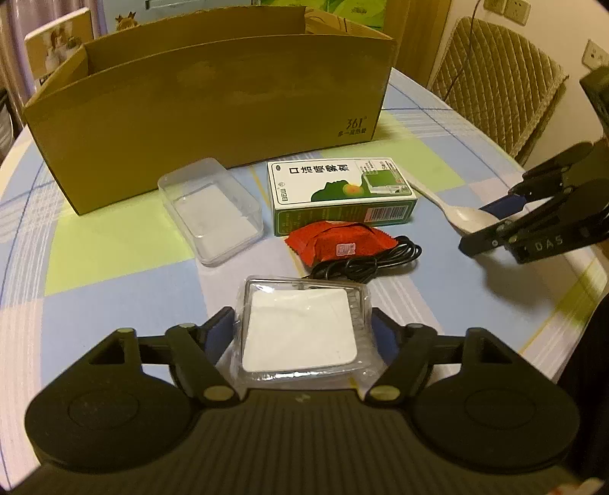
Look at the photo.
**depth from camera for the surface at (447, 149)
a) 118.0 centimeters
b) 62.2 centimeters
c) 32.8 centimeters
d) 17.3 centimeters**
c)

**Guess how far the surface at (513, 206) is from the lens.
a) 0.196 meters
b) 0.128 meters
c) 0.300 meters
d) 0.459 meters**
a)

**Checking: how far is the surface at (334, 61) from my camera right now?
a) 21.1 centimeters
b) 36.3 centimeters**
a)

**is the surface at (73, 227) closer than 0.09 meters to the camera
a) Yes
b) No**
b)

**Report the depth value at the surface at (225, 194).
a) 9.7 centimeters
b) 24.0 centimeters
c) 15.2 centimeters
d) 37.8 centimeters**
b)

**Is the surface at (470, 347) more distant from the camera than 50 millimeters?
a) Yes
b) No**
a)

